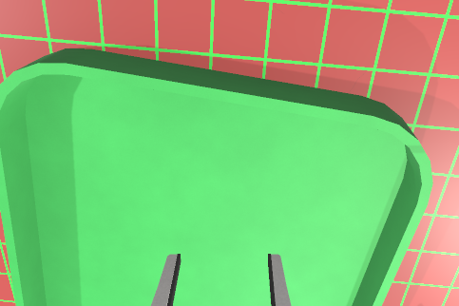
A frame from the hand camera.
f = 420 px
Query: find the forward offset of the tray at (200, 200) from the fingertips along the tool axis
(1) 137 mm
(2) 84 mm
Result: 1
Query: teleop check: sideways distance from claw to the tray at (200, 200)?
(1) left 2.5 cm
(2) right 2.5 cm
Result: 1
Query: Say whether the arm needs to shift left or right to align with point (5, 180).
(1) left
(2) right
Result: 1
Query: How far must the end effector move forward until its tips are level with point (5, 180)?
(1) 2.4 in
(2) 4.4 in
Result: 2
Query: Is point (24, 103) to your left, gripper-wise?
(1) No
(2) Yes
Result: 2
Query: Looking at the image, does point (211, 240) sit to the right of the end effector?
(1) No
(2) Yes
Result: 1
